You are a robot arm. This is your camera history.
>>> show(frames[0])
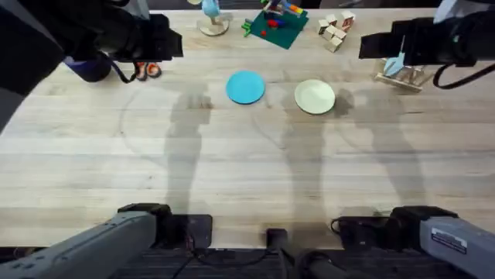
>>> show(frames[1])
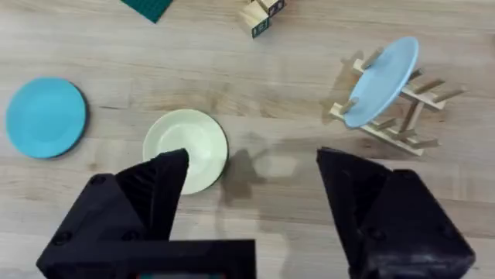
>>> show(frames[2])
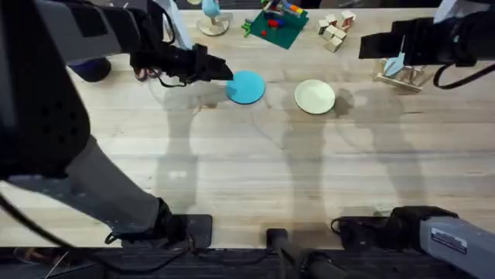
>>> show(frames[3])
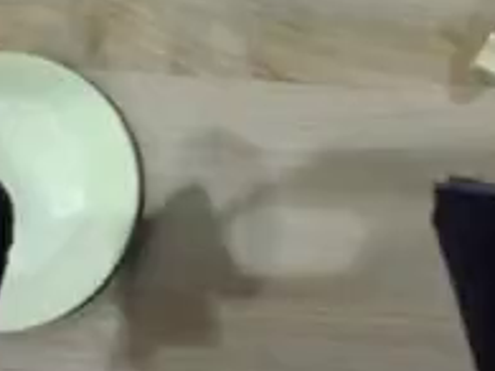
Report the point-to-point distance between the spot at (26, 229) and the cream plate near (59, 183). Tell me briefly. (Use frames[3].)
Just about 2.3 cm.
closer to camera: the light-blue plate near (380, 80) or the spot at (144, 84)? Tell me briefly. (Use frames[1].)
Looks like the light-blue plate near (380, 80).
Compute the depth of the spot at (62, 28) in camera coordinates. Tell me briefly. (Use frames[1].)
Roughly 41.9 cm from the viewpoint.
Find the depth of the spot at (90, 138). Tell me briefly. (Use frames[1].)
39.8 cm from the camera.
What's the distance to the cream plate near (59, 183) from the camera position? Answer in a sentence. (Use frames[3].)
Its depth is about 38.3 cm.
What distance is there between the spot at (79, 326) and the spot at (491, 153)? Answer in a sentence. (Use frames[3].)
I get 18.3 cm.
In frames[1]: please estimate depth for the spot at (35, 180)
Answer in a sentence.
The depth is 39.5 cm.
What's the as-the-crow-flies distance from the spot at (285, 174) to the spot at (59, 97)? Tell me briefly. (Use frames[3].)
Just about 10.0 cm.
